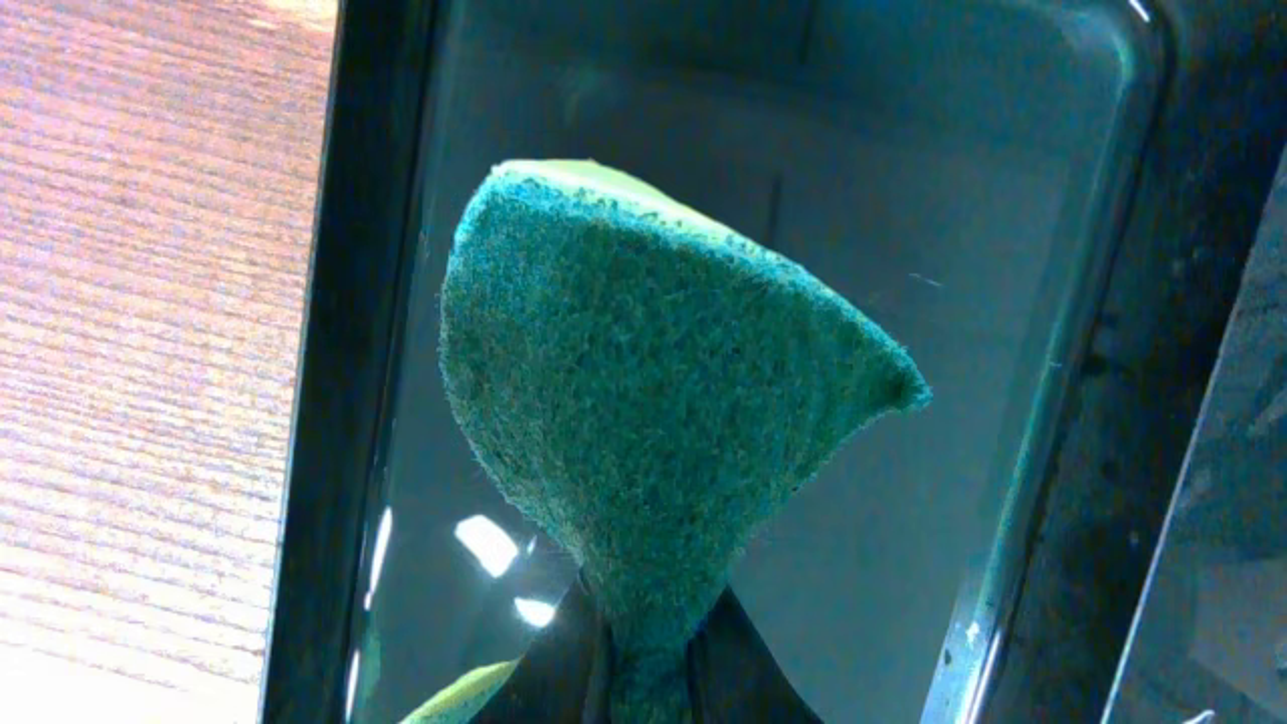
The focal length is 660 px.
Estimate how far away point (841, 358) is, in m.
0.08
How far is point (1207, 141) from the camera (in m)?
0.15
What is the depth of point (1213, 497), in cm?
18.3
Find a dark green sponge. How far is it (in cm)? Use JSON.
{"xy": [668, 373], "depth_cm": 7.5}
